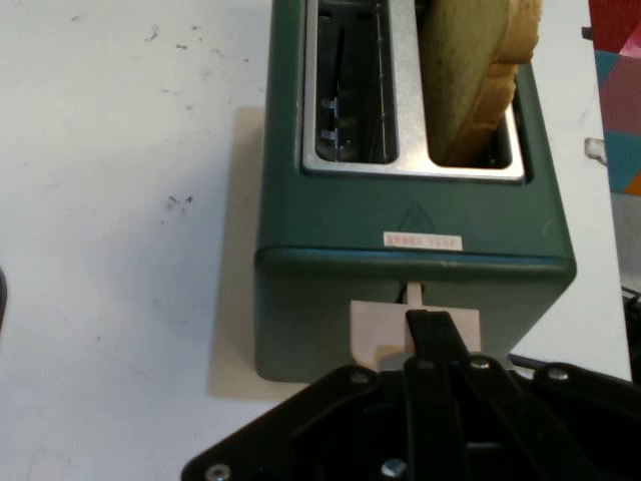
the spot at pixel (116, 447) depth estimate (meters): 0.343
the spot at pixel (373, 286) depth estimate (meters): 0.239
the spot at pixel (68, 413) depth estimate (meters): 0.350
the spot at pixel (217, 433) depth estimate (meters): 0.349
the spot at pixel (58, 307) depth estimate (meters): 0.382
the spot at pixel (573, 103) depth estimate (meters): 0.496
